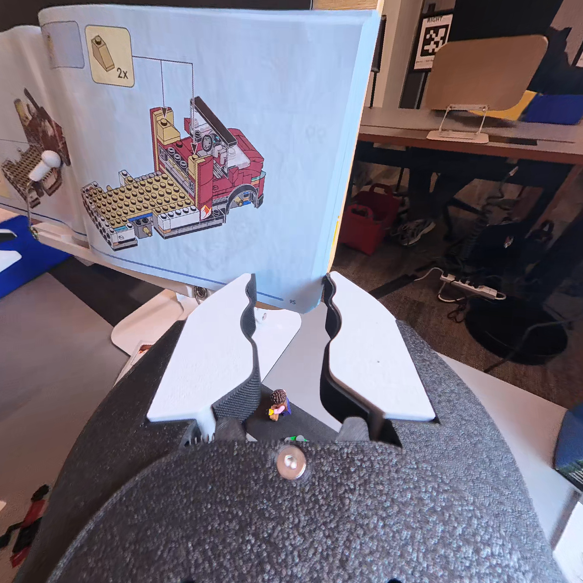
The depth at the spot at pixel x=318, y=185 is twelve centimetres.
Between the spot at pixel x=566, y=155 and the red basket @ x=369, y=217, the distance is eighty-four centimetres.
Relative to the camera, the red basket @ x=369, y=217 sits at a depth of one hundred fifty-four centimetres.
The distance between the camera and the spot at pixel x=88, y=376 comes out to twenty-nine centimetres.
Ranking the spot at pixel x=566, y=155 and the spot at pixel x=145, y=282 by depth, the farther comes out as the spot at pixel x=566, y=155.
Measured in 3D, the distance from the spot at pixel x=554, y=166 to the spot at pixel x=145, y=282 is one hundred forty-one centimetres.
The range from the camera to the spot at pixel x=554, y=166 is ninety-two centimetres.
